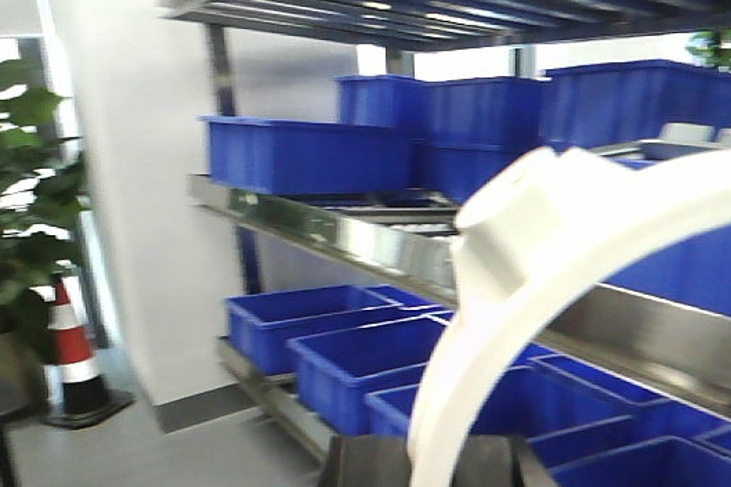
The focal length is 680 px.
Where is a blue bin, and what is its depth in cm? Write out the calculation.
Location: (266, 157)
Endpoints: (303, 193), (308, 124)
Size in the image = √((308 - 303)² + (193 - 124)²) = 69 px
Physical size ≈ 15.6 cm
Depth = focal length · physical size / size in the image = 680 · 15.6 / 69 = 153.7 cm
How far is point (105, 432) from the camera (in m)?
2.61
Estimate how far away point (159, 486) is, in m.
2.29
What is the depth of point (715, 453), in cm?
133.1
